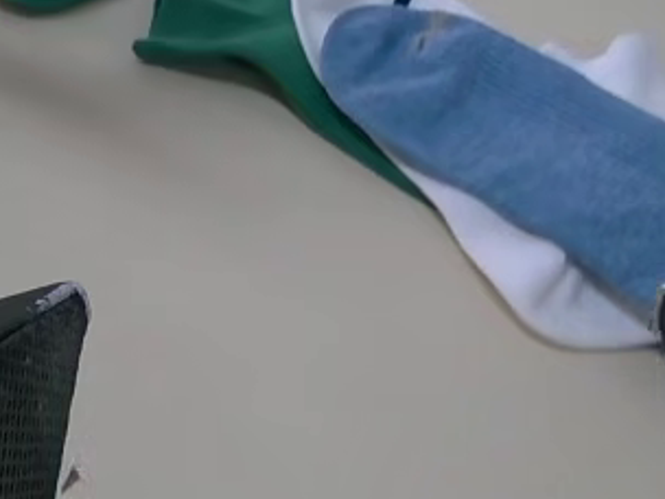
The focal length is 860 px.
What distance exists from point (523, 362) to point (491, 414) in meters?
0.023

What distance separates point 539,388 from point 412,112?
116 millimetres

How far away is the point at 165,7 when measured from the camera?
1.096 ft

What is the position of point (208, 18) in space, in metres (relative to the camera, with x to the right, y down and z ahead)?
(-0.050, -0.093, 0.339)

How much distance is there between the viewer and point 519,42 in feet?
1.107

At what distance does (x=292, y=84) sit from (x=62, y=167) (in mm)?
90

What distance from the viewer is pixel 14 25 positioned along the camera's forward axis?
1.083ft

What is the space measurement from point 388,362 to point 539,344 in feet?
0.154

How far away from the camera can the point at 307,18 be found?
13.63 inches

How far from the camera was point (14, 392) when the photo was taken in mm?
79

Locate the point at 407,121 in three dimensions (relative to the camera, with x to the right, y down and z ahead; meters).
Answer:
(0.027, -0.047, 0.308)

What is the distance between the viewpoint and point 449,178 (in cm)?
29.1

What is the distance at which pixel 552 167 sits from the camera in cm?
29.3

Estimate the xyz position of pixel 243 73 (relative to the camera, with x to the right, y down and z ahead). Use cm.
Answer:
(-3.5, -6.9, 33.1)

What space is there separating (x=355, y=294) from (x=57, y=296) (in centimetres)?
16.7

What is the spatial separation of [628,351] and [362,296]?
0.081 m

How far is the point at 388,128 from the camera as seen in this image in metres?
0.305

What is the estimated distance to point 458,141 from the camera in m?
0.302
